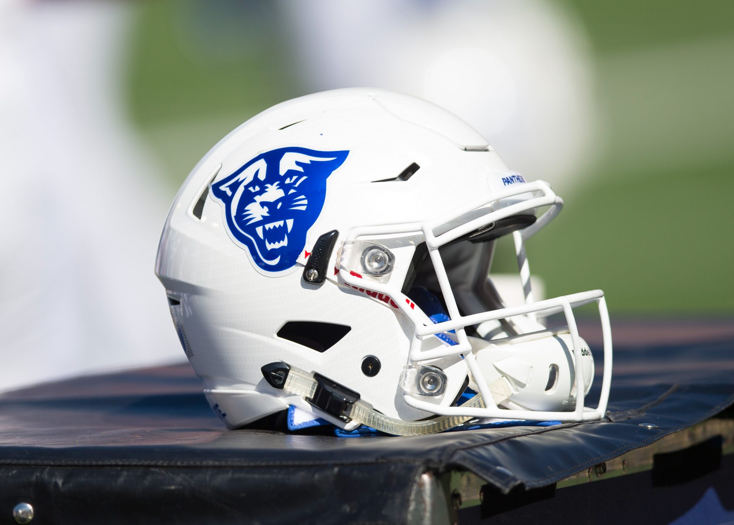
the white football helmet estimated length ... 35.4 cm.
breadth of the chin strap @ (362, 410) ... 1.7 cm.
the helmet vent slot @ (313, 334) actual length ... 5.4 cm.
